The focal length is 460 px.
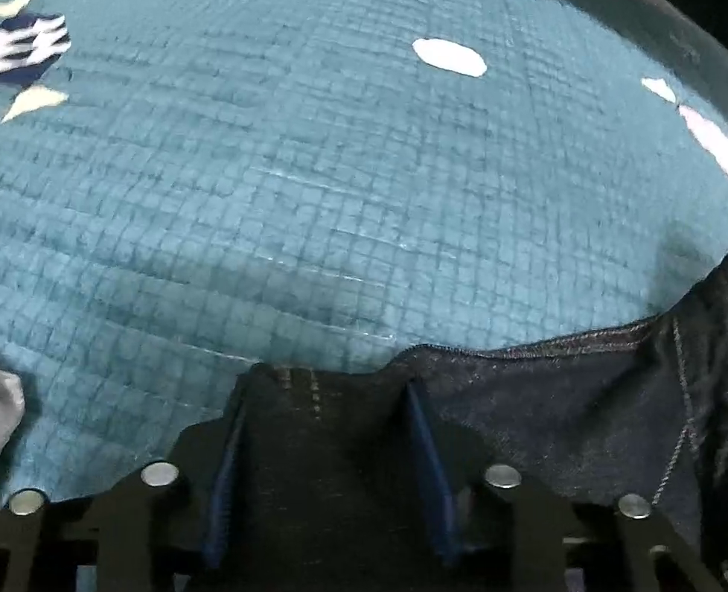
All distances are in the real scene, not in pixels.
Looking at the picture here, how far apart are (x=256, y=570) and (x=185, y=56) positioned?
0.714 ft

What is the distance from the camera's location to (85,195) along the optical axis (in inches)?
5.59

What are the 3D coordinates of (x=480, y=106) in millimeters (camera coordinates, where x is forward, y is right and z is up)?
(215, 61, 95)

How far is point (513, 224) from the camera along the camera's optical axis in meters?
0.178

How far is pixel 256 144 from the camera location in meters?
0.170

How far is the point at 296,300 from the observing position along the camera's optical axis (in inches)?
5.55

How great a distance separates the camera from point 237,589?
8.0 cm

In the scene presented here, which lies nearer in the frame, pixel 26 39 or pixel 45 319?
pixel 45 319

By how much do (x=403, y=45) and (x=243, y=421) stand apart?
218 mm

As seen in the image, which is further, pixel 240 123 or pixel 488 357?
pixel 240 123

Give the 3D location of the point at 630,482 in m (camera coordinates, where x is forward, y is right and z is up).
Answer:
(0.133, 0.095, -0.066)

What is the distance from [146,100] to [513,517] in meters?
0.201

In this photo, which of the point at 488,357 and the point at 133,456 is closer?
the point at 133,456

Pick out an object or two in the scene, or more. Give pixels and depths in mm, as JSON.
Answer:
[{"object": "teal quilt", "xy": [219, 167], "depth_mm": 161}]

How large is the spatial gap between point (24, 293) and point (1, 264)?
0.018m

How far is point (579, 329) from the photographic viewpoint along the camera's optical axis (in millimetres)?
160

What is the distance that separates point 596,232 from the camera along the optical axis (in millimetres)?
188

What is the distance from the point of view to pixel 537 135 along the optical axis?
0.214 m
